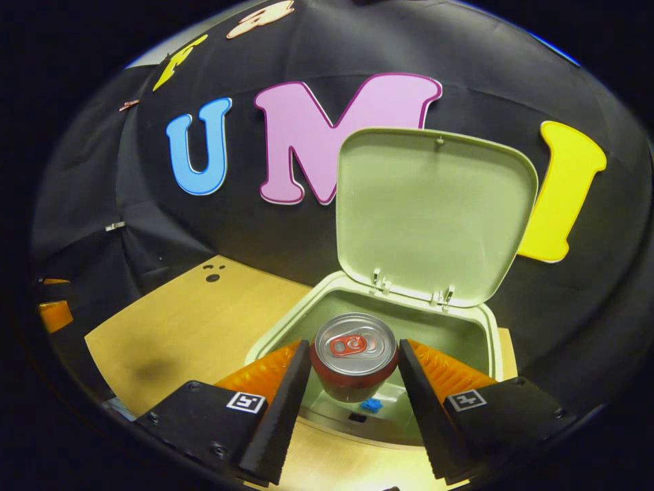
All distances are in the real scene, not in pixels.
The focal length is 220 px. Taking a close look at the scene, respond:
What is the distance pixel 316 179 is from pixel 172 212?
72.0cm

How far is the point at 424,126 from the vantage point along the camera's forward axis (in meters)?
0.26

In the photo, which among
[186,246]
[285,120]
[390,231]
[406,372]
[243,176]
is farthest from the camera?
[186,246]

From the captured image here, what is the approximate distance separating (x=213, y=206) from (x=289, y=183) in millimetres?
317

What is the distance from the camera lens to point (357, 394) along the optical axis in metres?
0.11

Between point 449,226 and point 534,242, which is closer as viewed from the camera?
point 449,226

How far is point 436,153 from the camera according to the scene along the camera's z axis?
5.86 inches

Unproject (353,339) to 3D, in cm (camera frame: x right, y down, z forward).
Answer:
(1.5, 6.5, 12.1)

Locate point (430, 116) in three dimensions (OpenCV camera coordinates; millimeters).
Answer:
(146, -220, 245)

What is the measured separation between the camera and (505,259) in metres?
0.15

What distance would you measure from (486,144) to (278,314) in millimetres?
597

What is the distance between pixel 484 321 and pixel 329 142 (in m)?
0.37

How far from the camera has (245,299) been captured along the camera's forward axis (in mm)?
621

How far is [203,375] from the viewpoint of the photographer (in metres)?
0.34

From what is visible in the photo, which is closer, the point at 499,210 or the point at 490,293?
the point at 499,210

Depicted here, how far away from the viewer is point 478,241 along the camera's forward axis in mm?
164

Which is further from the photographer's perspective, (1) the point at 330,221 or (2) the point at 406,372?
(1) the point at 330,221

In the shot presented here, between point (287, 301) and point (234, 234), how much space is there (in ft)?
0.94

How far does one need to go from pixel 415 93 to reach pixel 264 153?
319mm

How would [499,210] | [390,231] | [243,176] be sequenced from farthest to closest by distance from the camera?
[243,176] → [390,231] → [499,210]

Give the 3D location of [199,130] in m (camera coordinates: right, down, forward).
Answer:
(-0.349, -0.344, 0.428)

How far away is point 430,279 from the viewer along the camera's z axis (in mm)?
210

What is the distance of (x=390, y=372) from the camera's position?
4.30 inches
